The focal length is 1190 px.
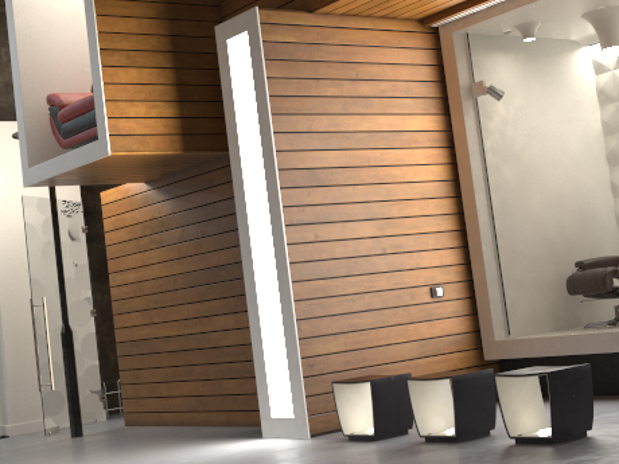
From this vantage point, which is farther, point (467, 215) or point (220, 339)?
point (220, 339)

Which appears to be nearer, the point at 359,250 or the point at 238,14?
the point at 359,250

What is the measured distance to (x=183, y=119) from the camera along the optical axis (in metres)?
9.44

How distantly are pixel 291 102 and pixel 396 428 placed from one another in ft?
8.09

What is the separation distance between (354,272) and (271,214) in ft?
2.54

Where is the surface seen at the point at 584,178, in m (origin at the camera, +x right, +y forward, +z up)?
(2.35, 10.14, 0.46)

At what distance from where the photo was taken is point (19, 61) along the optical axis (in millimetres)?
10245

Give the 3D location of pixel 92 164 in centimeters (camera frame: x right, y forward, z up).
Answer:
(-172, 941, 53)

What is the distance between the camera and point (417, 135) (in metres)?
9.31

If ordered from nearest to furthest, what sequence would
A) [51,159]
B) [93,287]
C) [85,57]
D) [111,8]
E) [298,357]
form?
[298,357] → [111,8] → [51,159] → [85,57] → [93,287]

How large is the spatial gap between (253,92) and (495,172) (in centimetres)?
216

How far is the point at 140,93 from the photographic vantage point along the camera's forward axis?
9.23m

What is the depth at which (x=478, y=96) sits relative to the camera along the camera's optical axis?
9.43m

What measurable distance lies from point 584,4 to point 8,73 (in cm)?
692

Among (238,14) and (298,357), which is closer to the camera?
(298,357)

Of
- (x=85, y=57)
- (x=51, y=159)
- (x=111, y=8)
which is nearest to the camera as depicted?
(x=111, y=8)

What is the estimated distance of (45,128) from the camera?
1031 centimetres

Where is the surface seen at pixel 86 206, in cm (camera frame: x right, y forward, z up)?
(-254, 1364, 29)

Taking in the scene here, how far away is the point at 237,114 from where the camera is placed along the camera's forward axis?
28.8 feet

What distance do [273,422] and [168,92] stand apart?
272cm

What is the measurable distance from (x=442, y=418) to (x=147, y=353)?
4332 mm

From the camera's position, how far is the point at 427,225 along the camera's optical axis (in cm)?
924

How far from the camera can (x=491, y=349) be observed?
30.5 ft
